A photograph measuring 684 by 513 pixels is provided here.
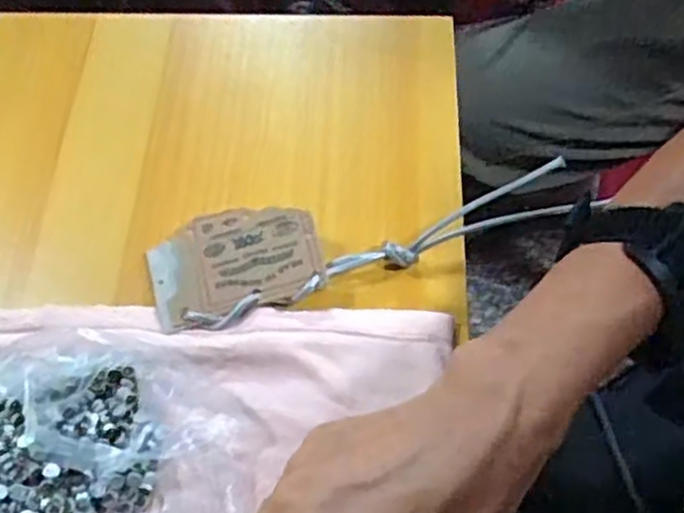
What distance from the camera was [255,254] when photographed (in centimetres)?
36.9

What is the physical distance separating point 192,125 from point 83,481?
21.4cm

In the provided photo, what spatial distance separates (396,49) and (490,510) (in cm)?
29.6

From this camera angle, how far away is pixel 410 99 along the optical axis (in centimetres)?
44.1

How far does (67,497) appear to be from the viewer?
313 mm

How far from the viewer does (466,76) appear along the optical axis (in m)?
0.59

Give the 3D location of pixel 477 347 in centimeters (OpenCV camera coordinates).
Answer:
(5.4, 3.6, 27.8)

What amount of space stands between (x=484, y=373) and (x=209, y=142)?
23.8 centimetres

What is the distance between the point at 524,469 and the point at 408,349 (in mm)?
107

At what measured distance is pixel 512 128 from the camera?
621mm

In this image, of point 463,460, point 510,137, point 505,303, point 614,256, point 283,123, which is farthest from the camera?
point 505,303

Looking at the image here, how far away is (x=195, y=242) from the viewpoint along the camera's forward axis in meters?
0.38

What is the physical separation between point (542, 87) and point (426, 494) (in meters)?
0.44

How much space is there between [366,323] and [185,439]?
0.331ft

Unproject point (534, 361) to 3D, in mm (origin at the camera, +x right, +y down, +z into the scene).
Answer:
(71, 39, 261)

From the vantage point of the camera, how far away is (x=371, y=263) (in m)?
0.37

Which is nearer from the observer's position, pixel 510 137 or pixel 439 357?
pixel 439 357

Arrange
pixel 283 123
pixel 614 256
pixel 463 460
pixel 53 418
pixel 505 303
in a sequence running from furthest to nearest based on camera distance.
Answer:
pixel 505 303
pixel 283 123
pixel 53 418
pixel 614 256
pixel 463 460

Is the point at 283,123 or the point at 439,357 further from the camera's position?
the point at 283,123

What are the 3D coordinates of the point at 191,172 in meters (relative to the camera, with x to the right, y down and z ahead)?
(-0.086, -0.048, 0.432)

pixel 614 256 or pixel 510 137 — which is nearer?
pixel 614 256

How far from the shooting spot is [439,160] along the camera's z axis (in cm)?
42.7

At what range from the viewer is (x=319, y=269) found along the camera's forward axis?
362mm
